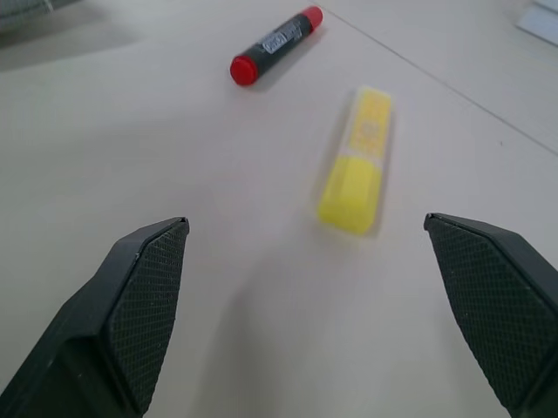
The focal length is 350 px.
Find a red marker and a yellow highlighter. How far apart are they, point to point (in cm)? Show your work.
Red marker: pixel (266, 52), depth ≈ 20.6 cm
Yellow highlighter: pixel (347, 206), depth ≈ 15.3 cm
Difference across the image ≈ 10.0 cm
Depth difference = 20.6 − 15.3 = 5.3 cm
Straight-line distance = √(difference across the image² + depth difference²) = √(10.0² + 5.3²) = 11.3 cm
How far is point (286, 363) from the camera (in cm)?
11.6
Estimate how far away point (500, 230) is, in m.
0.077
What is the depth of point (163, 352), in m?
0.078
